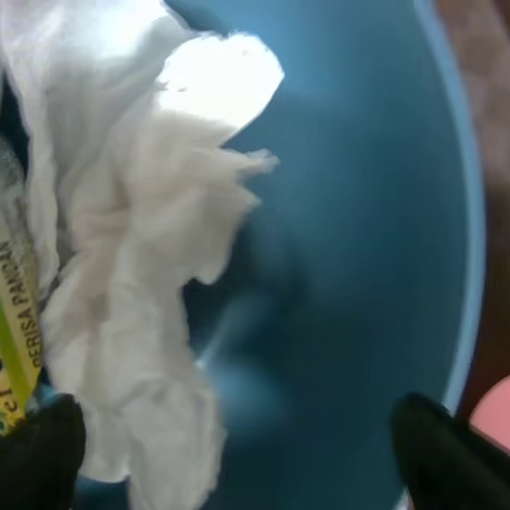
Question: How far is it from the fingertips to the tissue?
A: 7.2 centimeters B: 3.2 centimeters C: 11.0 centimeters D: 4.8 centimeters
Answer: A: 7.2 centimeters

